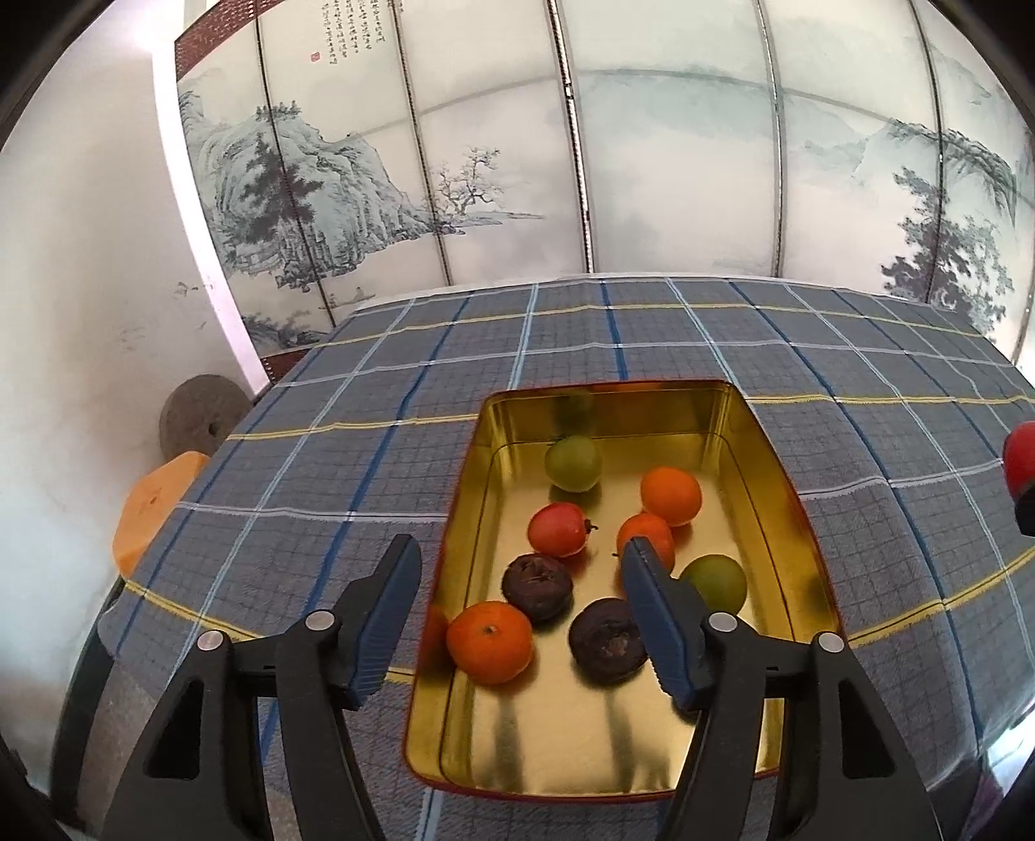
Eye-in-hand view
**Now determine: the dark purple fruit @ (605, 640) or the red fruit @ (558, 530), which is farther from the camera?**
That's the red fruit.

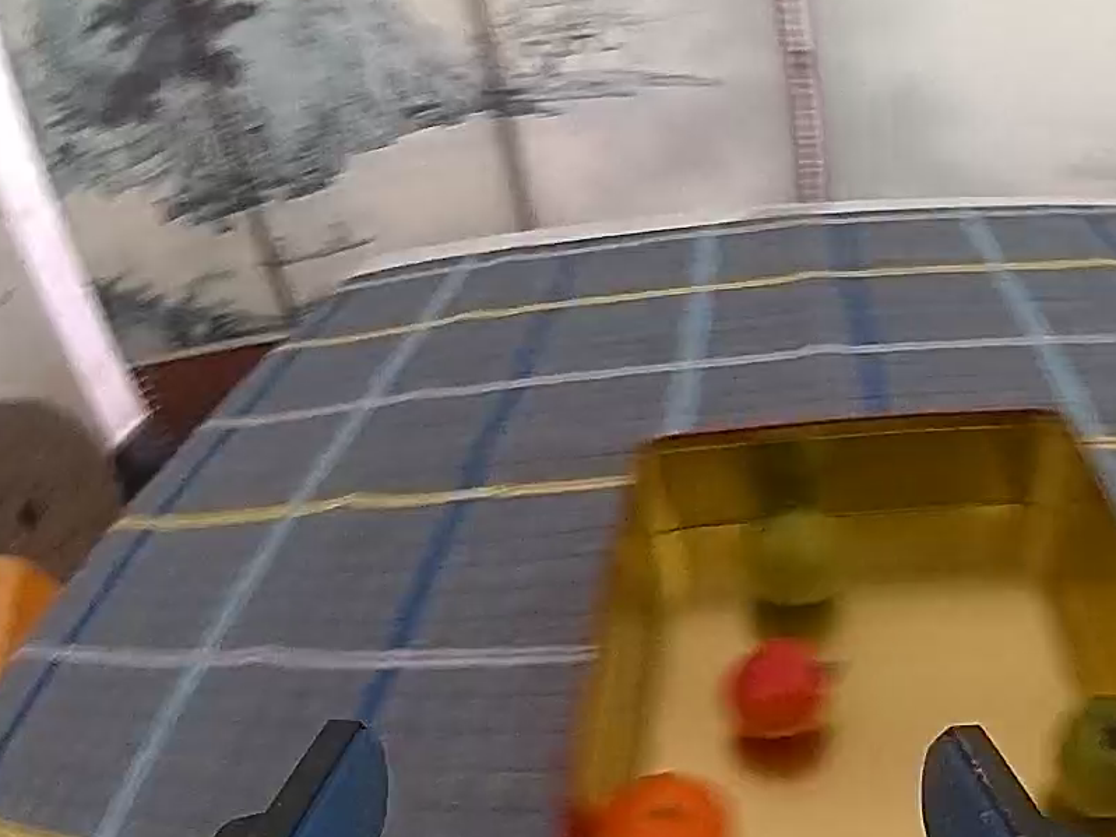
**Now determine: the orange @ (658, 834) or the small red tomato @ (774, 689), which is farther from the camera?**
That's the small red tomato.

